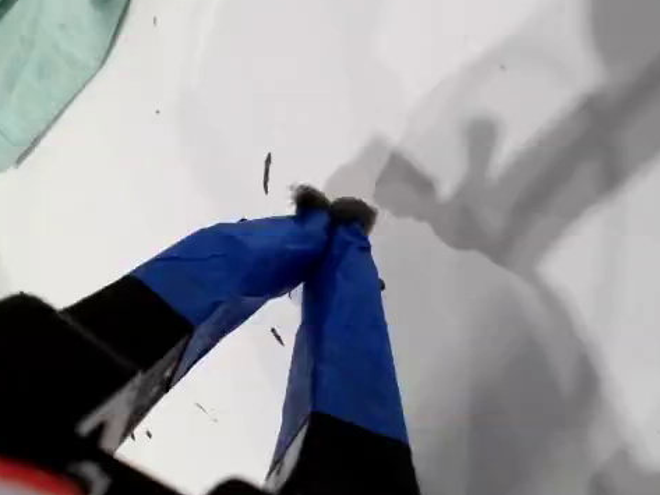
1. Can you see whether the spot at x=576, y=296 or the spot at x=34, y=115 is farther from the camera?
The spot at x=34, y=115
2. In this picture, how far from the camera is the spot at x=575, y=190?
About 163 mm
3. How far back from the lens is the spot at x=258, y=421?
About 231 mm
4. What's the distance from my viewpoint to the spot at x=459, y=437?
About 189 mm
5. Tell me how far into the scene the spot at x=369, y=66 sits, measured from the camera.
About 189 mm
